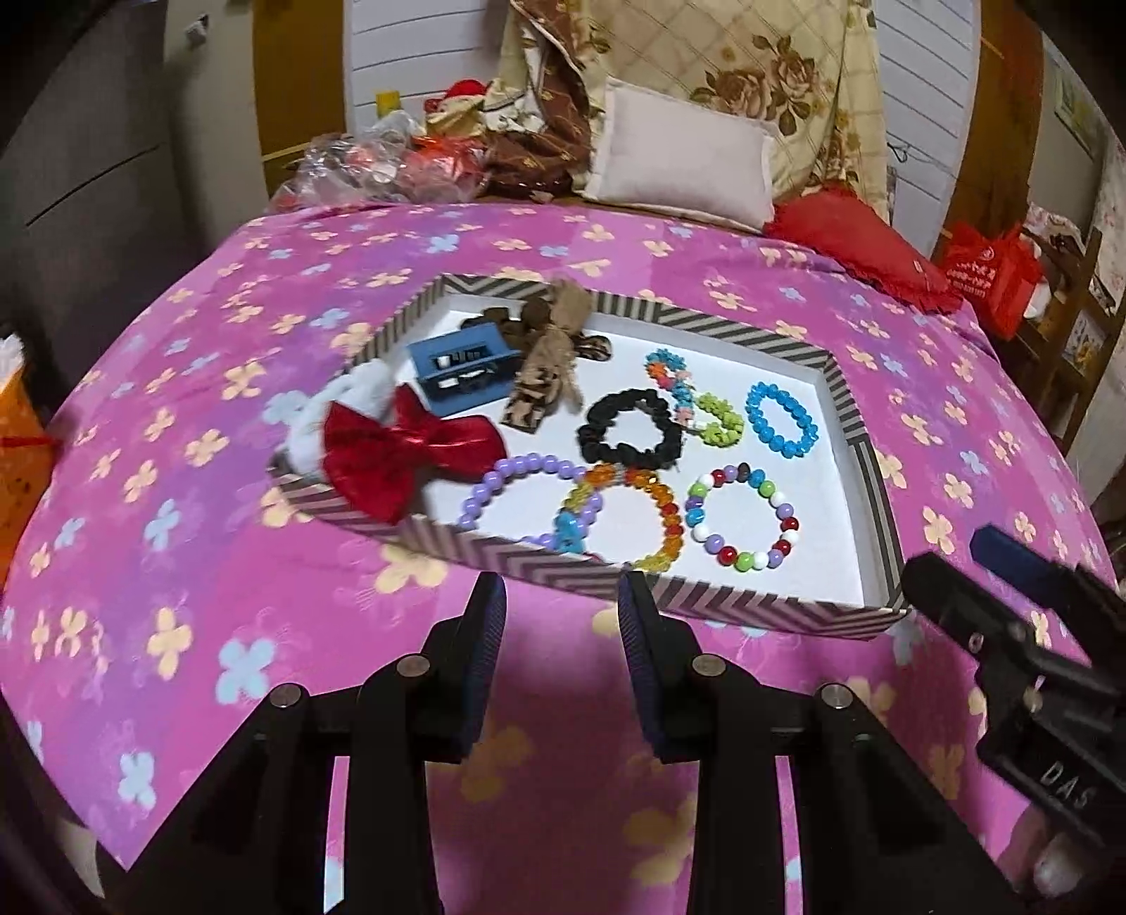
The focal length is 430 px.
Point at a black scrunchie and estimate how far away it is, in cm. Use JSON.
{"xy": [599, 417], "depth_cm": 25.6}
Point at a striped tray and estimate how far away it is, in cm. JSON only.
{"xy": [471, 547], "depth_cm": 17.9}
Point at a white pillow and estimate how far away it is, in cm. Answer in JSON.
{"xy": [666, 153], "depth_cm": 70.2}
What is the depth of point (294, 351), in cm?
31.2
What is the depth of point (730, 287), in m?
0.431
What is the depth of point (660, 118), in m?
0.699
